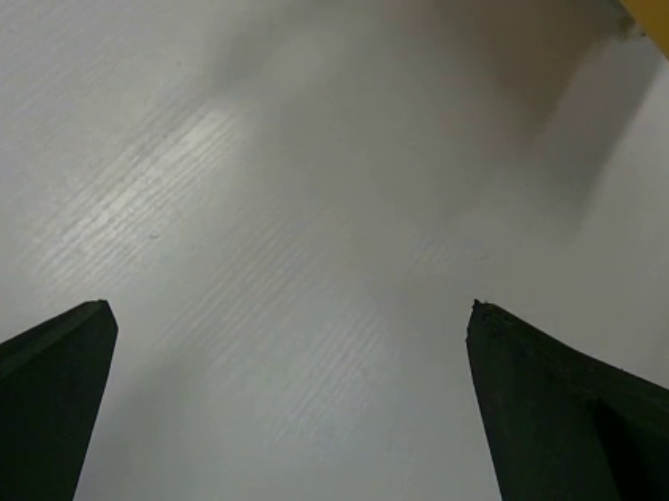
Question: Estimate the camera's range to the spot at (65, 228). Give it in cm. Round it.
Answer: 28

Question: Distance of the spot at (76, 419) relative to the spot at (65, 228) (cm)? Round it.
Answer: 18

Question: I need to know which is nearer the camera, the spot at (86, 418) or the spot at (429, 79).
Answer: spot at (86, 418)

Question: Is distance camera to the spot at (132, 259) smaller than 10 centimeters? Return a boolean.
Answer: false

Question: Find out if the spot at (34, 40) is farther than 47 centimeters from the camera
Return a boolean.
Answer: false

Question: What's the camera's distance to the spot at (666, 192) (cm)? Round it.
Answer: 49

